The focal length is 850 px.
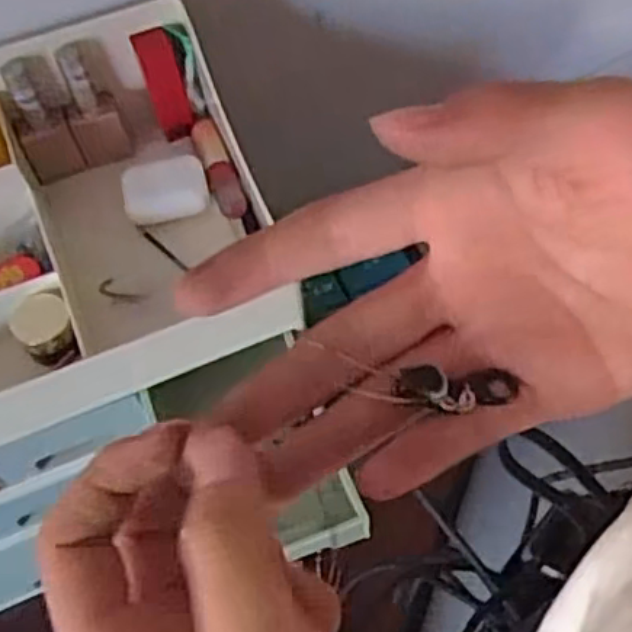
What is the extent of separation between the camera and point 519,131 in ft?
0.606

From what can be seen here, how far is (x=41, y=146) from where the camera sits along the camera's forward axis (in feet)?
1.774

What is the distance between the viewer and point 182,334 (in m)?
0.470

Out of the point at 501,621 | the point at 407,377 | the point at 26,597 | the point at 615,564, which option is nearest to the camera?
the point at 407,377

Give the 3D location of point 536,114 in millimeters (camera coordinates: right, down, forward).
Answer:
(49, -45, 184)

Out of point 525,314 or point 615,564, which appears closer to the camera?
point 525,314

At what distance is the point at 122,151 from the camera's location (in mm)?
566

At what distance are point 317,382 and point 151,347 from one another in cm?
26.4

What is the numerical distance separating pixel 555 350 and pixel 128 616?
125mm

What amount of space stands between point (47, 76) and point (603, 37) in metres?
0.466

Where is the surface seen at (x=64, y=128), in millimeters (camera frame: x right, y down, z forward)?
(-155, -116, 539)

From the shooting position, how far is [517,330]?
222 millimetres

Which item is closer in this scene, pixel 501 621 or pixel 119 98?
pixel 501 621

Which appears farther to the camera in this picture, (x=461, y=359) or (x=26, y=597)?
(x=26, y=597)

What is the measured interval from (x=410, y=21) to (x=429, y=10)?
1.6cm

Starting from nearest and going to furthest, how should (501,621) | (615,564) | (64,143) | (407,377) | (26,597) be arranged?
(407,377), (615,564), (501,621), (64,143), (26,597)

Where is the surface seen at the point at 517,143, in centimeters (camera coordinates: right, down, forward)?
(4.5, -3.8, 18.6)

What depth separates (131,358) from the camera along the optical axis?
468mm

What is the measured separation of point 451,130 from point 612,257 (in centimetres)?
6.7

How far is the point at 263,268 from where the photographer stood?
220 mm

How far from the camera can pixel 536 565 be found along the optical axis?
0.454 m

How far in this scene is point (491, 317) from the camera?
222 millimetres

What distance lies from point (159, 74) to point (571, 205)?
39.6 cm
